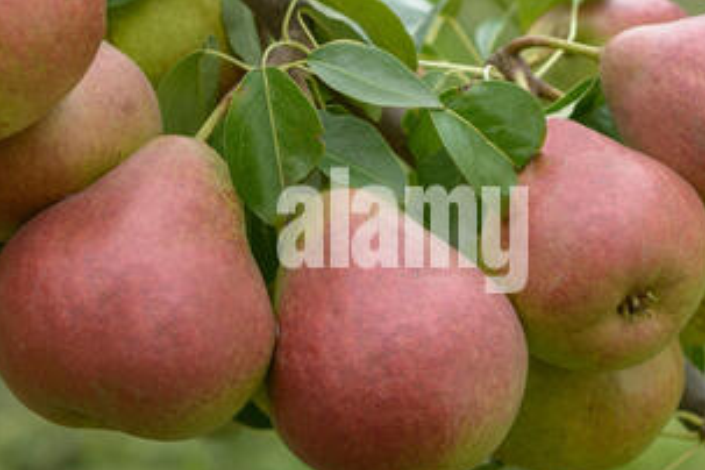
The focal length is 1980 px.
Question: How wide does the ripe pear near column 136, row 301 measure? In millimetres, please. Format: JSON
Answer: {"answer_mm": 67}

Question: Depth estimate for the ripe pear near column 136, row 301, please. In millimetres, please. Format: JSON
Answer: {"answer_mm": 427}

